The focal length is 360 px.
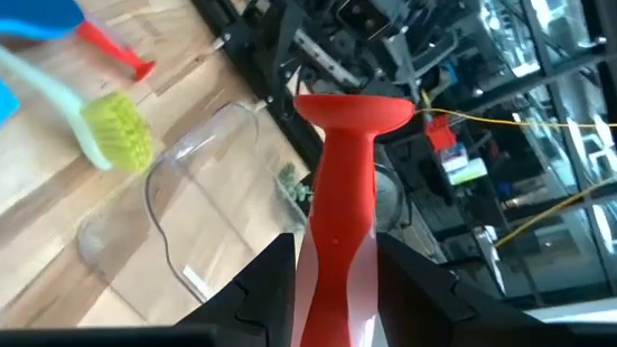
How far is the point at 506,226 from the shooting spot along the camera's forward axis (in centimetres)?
278.6

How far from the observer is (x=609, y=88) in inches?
124.48

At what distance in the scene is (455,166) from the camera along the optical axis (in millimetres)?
2247

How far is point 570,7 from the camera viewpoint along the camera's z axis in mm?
3083

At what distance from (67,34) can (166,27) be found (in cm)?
16.4

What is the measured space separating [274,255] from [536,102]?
158.42 inches

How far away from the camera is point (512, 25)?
128.90 inches

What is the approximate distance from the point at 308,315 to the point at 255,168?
0.42 m

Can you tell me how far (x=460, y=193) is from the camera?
2.47 meters

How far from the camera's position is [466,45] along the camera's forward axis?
135.47 inches

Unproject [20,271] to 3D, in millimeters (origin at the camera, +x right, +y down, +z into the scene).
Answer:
(-191, 65, 234)

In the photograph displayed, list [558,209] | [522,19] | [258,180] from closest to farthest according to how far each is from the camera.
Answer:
[258,180], [522,19], [558,209]

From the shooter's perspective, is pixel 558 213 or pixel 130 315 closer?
pixel 130 315

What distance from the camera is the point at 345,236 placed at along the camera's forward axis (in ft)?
0.30

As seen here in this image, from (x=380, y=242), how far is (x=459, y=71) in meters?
3.85

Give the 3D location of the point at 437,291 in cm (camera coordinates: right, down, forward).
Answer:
(2.4, 2.3, 6.9)

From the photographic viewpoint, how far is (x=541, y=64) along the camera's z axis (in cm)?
329.2

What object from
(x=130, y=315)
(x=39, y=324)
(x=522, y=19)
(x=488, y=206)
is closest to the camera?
(x=39, y=324)

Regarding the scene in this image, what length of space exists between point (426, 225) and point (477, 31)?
210.2 cm

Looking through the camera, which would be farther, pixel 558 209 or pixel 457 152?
pixel 558 209

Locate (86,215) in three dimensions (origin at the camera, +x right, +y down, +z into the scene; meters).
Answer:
(-0.177, 0.033, 0.284)

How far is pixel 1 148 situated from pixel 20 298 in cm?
10.5

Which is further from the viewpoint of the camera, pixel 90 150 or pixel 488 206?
pixel 488 206
